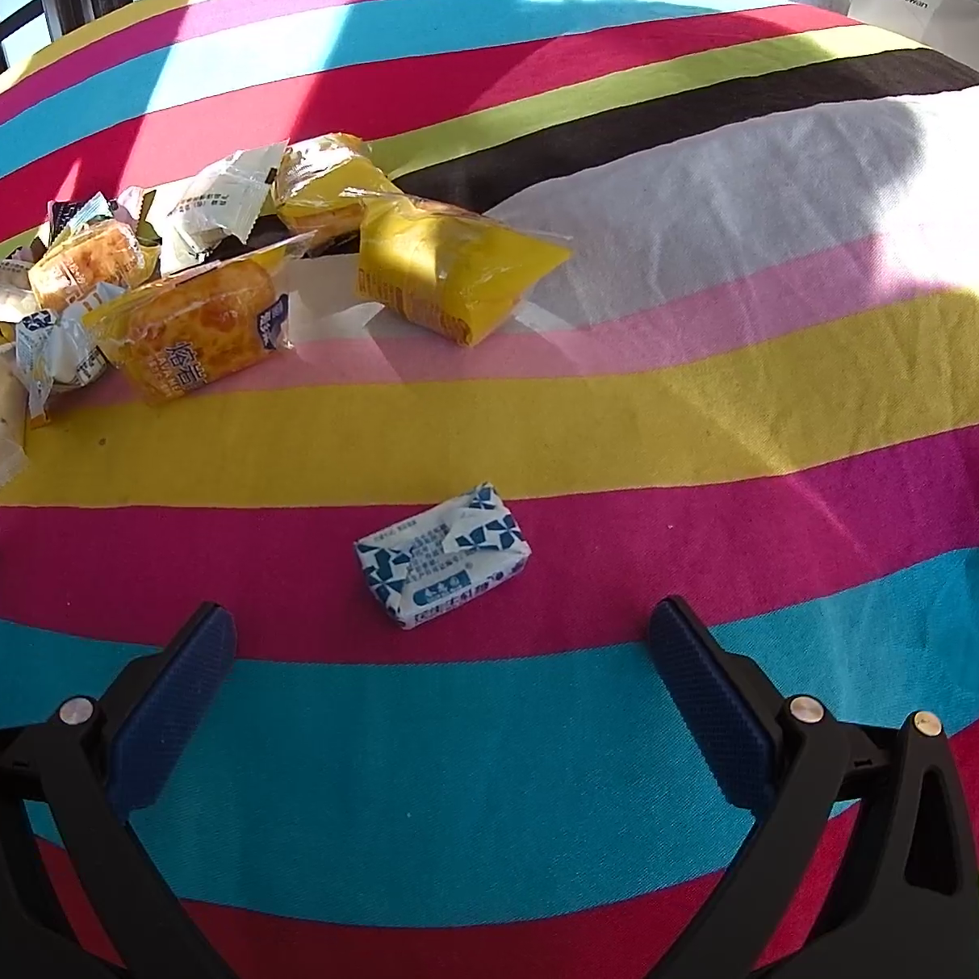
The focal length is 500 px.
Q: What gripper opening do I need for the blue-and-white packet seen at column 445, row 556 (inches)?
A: 0.9 inches
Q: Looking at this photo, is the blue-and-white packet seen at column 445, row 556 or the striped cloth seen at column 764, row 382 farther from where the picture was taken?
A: the striped cloth
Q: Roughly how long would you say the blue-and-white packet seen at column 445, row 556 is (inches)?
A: 1.4 inches
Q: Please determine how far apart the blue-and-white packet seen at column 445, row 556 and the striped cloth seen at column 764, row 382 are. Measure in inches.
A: 4.6 inches
